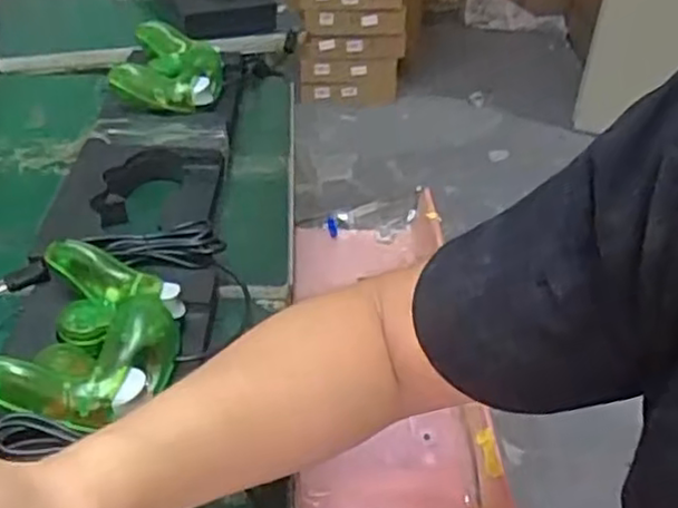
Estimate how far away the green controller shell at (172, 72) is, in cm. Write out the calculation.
Endpoints: (135, 35), (223, 79)
Actual size ≈ 10.2 cm
Size in pixels = √((223 - 135)² + (79 - 35)²) = 98 px
Focal length ≈ 750 px
Depth = focal length × actual size / size in pixels = 750 × 10.2 / 98 = 78.1 cm
